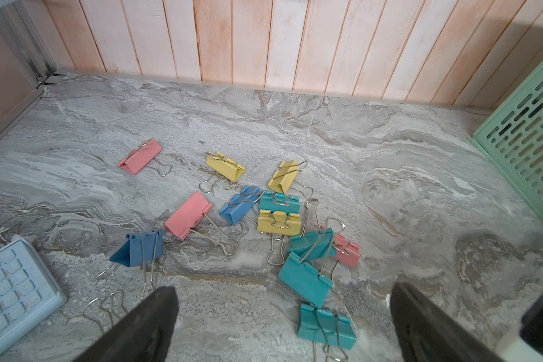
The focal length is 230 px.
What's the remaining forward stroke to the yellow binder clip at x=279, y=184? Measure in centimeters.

Around 19.7 centimeters to go.

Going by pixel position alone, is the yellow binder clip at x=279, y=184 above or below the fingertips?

In the camera image, the yellow binder clip at x=279, y=184 is above the fingertips.

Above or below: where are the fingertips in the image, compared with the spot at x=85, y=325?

The fingertips appear above the spot at x=85, y=325 in the image.

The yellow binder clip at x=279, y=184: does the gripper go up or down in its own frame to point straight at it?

The gripper should go down.

